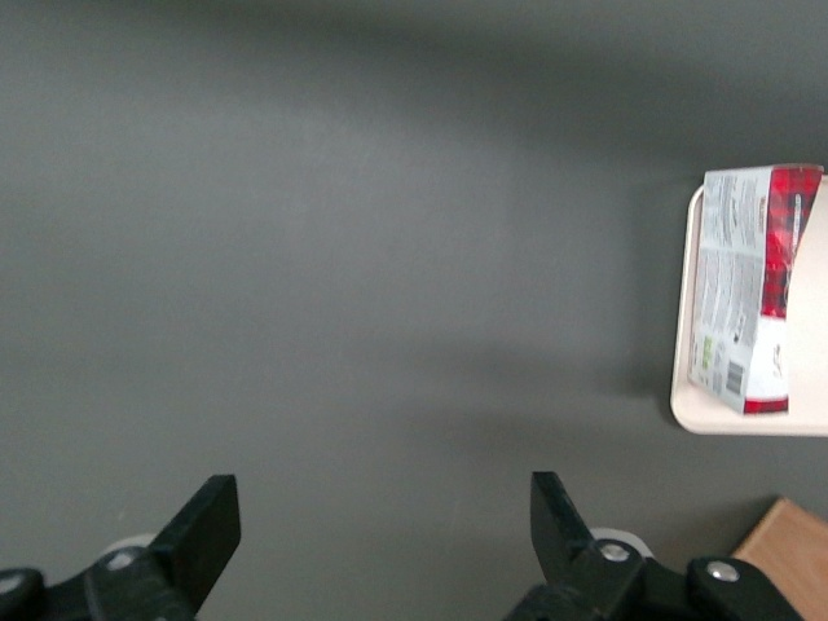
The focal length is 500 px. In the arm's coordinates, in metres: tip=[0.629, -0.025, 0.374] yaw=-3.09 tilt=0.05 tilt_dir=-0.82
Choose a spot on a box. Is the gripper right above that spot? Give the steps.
Box: pixel (747, 291)
Going straight down, the gripper lands at: (414, 321)
Gap right in the picture ≈ 0.295 m
Gap up in the picture ≈ 0.036 m
Picture right, in the arm's axes = (cos(yaw), sin(yaw)) = (cos(-3.09), sin(-3.09)) = (-0.999, -0.052)
Picture up, in the arm's axes = (-sin(yaw), cos(yaw)) = (0.052, -0.999)
Move = gap right × picture right + gap up × picture up = 0.295 × (-0.999, -0.052) + 0.036 × (0.052, -0.999) = (-0.293, -0.051) m
New position = tip + move = (0.629, -0.025) + (-0.293, -0.051) = (0.336, -0.076) m
Length of the move = √((-0.293)² + (-0.051)²) = 0.297 m
Lined up (within 0.02 m)? 0.297 ≥ 0.02, so no
